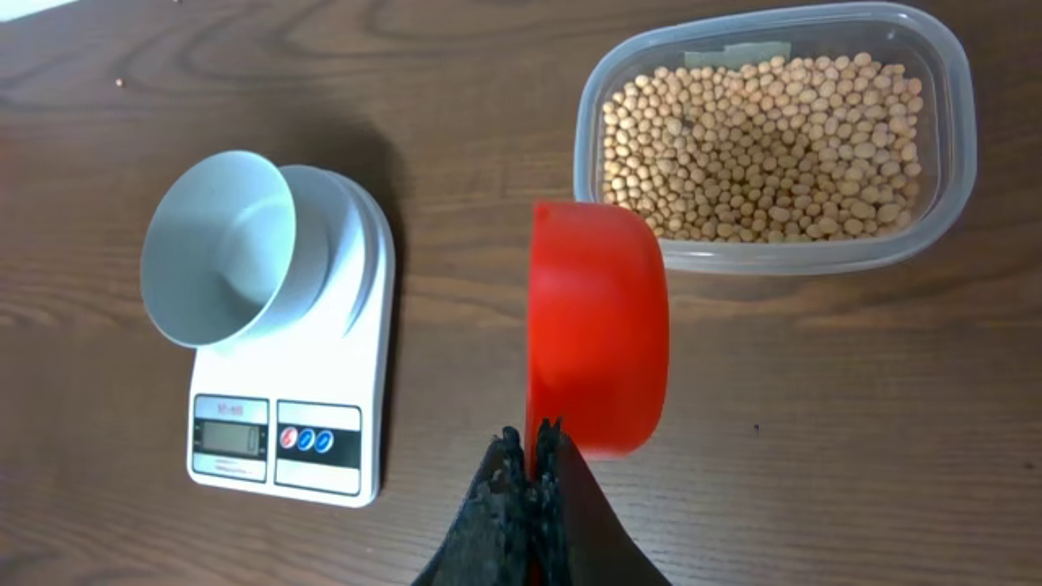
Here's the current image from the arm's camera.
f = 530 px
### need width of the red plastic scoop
Approximately 1.2 inches.

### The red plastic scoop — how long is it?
It measures roughly 2.2 inches.

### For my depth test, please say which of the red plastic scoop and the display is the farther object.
Farther: the display

